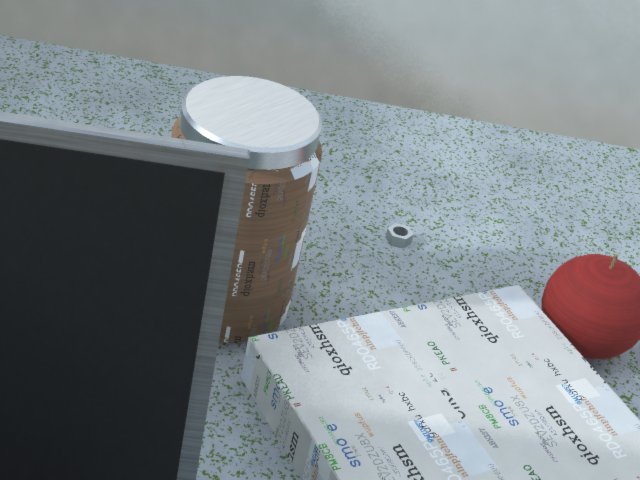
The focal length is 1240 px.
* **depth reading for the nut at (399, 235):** 85 cm
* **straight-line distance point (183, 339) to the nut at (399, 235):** 33 cm
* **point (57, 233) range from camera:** 52 cm
